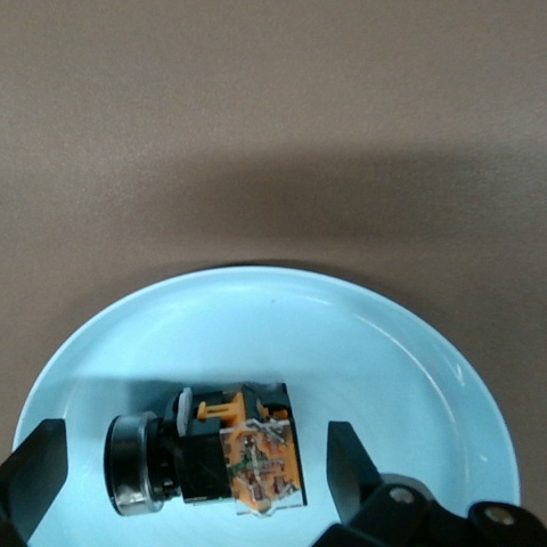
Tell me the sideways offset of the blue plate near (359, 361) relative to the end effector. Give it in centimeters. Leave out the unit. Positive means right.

6.0

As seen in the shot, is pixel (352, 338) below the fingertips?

no

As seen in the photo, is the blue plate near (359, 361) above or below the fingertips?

above

